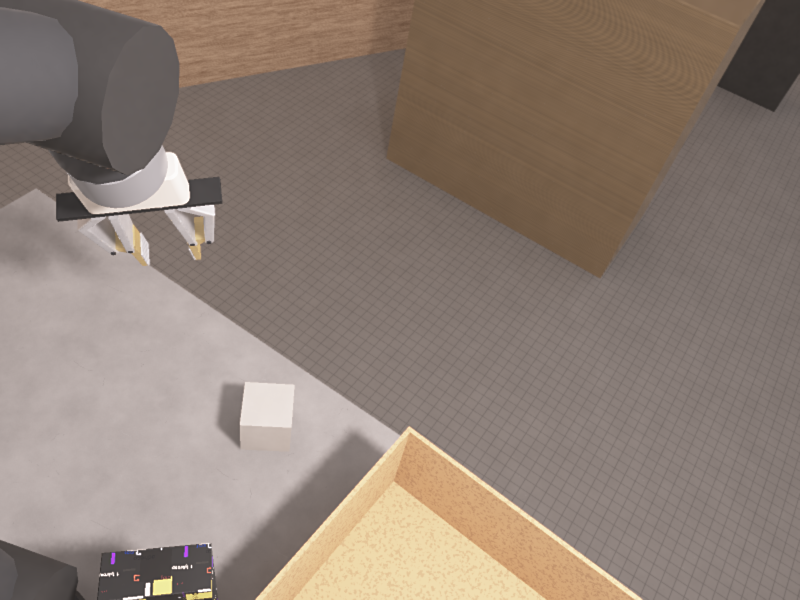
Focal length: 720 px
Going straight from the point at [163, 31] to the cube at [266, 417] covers 1.6 feet.
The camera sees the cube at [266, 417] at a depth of 2.7 feet.
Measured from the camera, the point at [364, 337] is 6.9 feet away.
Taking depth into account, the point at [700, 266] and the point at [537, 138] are 2.6 feet apart.
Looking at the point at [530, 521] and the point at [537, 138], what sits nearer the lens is the point at [530, 521].
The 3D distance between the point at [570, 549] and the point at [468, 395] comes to 4.4 feet.
